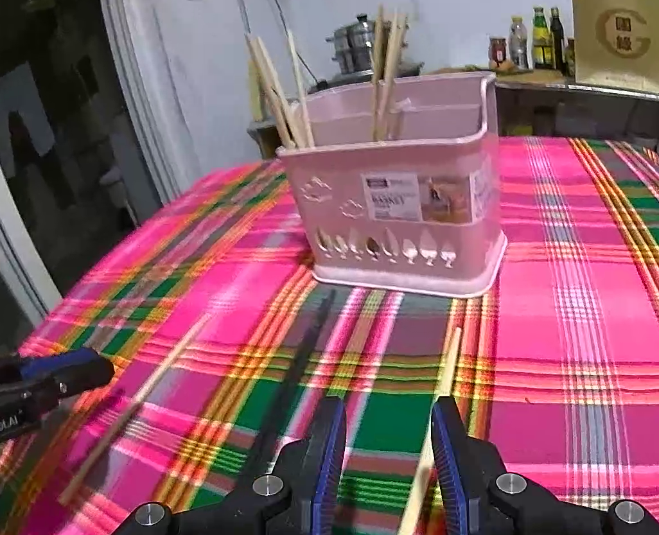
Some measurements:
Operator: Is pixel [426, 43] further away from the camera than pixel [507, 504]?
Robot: Yes
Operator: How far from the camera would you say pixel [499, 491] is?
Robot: 6.8 centimetres
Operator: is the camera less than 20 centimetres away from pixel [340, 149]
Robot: No
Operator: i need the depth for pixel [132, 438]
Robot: 22.6 centimetres
